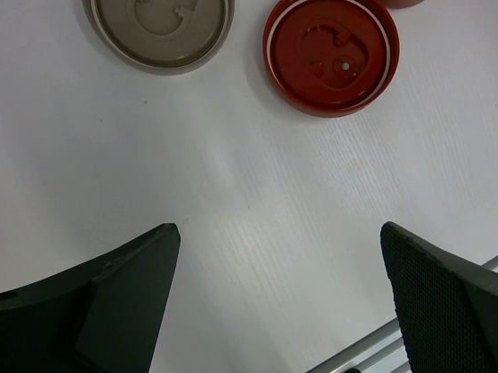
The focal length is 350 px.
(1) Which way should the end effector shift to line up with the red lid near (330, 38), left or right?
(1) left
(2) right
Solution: (2) right
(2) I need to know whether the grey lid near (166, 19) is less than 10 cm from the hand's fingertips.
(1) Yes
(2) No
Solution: (2) No
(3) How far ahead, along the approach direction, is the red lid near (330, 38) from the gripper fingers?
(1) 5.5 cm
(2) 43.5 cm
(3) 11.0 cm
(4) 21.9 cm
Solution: (4) 21.9 cm
